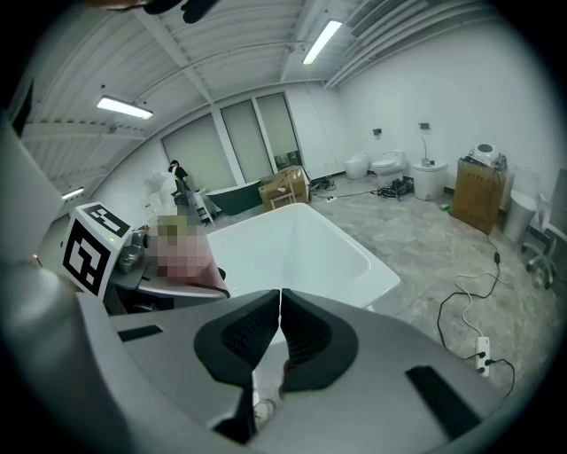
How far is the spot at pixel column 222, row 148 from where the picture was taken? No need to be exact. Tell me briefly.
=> It's roughly 3.0m from the lens.
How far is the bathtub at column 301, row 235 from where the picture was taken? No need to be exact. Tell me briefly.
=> It's roughly 0.8m from the lens.
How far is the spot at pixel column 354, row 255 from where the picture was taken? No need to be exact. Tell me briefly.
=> It's roughly 0.4m from the lens.
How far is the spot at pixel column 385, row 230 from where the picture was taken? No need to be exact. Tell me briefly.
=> It's roughly 1.2m from the lens.
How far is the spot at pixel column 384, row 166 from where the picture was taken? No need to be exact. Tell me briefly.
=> It's roughly 1.9m from the lens.
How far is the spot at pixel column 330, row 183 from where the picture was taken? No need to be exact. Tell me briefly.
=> It's roughly 3.0m from the lens.
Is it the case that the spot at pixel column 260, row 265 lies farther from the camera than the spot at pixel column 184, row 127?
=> No
